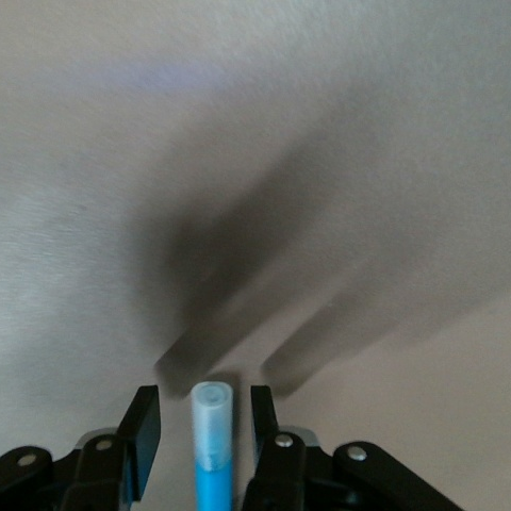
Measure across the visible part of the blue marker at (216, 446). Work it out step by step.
True size ≈ 1.5 cm
Edge pixels: (194, 446), (232, 446)
Size in the image = 232 − 194 = 38 px
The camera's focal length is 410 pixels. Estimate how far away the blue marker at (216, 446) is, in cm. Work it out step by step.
Depth = focal length × true size ÷ size in the image = 410 × 1.5 ÷ 38 = 16.2 cm
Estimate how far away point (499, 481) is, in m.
0.186
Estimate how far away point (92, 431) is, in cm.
17.2
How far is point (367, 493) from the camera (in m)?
0.096
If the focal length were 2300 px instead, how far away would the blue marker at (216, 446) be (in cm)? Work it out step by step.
Depth = focal length × true size ÷ size in the image = 2300 × 1.5 ÷ 38 = 90.8 cm
